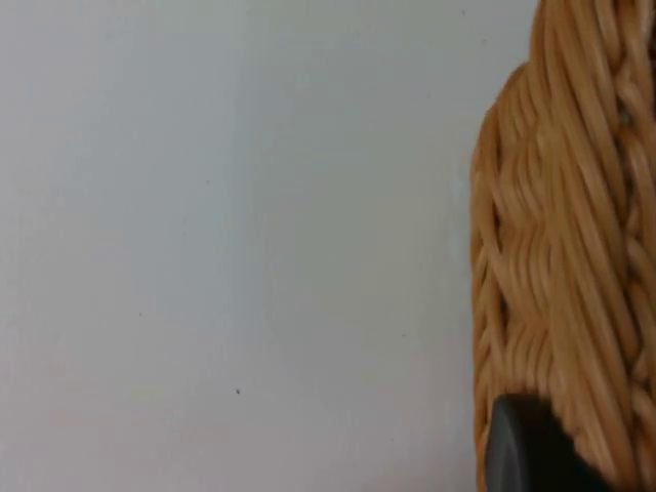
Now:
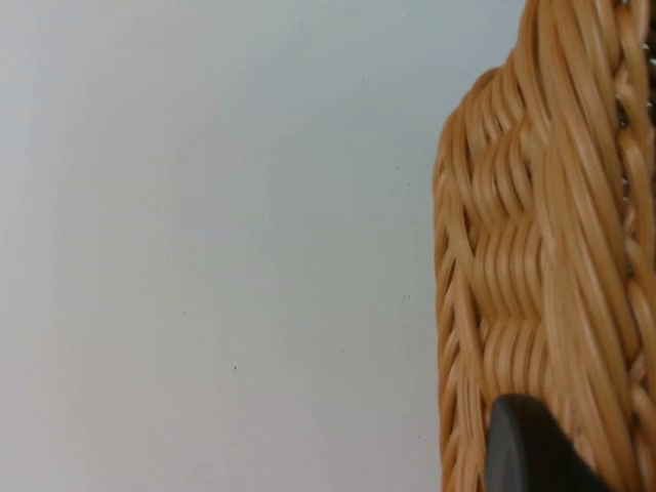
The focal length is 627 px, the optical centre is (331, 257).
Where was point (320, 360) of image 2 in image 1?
[367, 349]
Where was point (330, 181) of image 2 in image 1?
[356, 50]
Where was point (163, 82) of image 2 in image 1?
out of view
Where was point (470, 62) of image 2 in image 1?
out of view
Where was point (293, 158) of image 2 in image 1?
[291, 15]
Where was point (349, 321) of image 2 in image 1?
[406, 280]
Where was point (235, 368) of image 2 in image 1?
[233, 383]
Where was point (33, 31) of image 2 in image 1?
out of view
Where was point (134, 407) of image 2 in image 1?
[73, 475]
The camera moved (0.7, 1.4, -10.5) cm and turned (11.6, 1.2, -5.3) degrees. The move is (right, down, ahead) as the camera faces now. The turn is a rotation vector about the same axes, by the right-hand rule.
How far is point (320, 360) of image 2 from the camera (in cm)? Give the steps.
In image 1: (367, 349)
Lens distortion: small
Corrected for the turn = (367, 349) rotated by (-11.6, -1.2, 5.3) degrees = (340, 487)
Shift in y = 487 - 360 = 127 px
Pixels from centre = 487 - 257 = 230 px
Depth = (focal length · move down - pixels from centre · move ahead) / shift = (627 · 1.4 - 230 · (-10.5)) / 127 = (877.8 - (-2415)) / 127 = 3292.8 / 127 = 25.9 cm
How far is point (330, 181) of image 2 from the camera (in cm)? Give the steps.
In image 1: (356, 50)
Lens distortion: small
Corrected for the turn = (356, 50) rotated by (-11.6, -1.2, 5.3) degrees = (354, 186)
Shift in x = 354 - 330 = 24 px
Pixels from centre = 354 - 331 = 23 px
Depth = (focal length · move right - pixels from centre · move ahead) / shift = (627 · 0.7 - 23 · (-10.5)) / 24 = (438.9 - (-241.5)) / 24 = 680.4 / 24 = 28.3 cm
